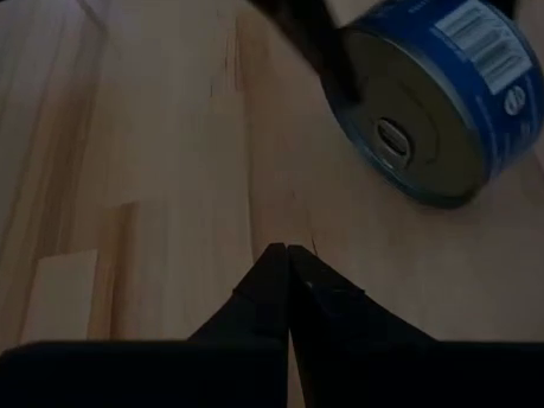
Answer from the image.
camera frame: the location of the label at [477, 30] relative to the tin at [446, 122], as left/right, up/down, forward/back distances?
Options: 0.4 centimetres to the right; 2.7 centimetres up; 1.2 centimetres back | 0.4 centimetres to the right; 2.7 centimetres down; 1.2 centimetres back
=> 0.4 centimetres to the right; 2.7 centimetres up; 1.2 centimetres back
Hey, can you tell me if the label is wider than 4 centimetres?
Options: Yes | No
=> No
